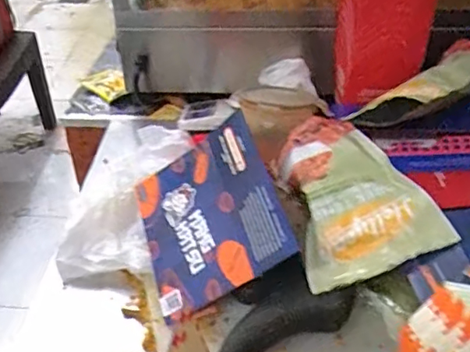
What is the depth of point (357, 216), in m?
0.532
